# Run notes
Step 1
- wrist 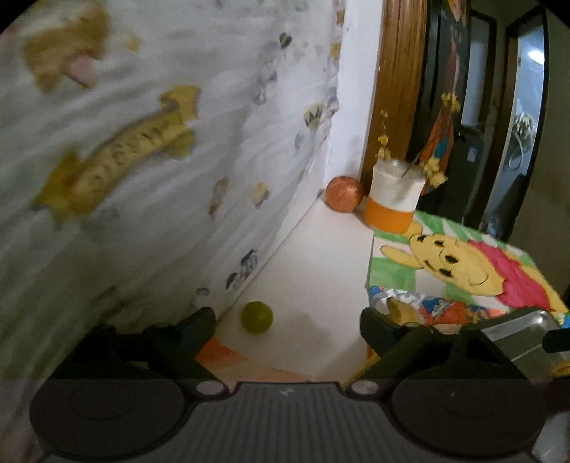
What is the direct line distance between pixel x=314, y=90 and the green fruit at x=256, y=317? Roughly 19.3 cm.
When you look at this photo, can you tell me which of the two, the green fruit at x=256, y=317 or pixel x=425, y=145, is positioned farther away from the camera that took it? Pixel x=425, y=145.
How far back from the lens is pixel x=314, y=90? Roughly 19.0 cm.
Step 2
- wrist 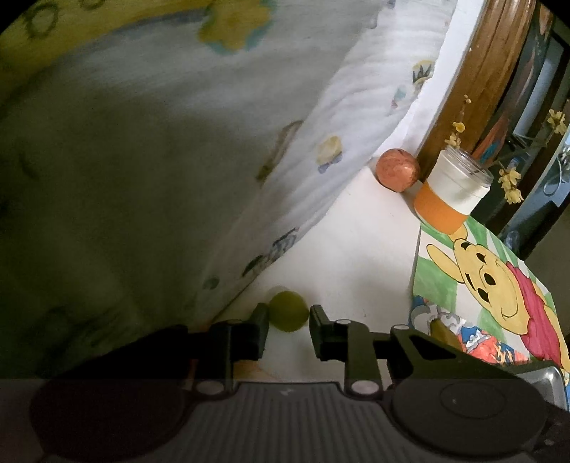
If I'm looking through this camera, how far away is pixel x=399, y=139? Roughly 37.6 cm.
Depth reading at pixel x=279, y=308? Roughly 16.0 cm.
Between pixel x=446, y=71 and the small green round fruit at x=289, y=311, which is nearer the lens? The small green round fruit at x=289, y=311.
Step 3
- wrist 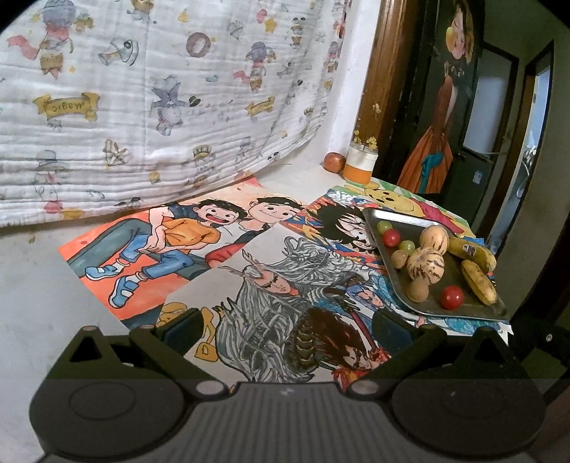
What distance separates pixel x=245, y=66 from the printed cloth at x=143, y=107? Roughly 17.2 cm.
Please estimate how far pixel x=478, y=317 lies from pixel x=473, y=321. Roughly 0.9 cm.
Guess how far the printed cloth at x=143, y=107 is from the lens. Roughly 23.2 cm.
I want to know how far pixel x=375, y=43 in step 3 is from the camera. Roughly 58.7 cm.
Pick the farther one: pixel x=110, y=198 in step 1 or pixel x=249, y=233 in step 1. Pixel x=249, y=233 in step 1.
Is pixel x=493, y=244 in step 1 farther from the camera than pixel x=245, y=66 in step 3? Yes.
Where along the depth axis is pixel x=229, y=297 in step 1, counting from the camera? Roughly 18.8 cm.
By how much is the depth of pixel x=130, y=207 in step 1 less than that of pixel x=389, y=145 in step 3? 85.5 cm.
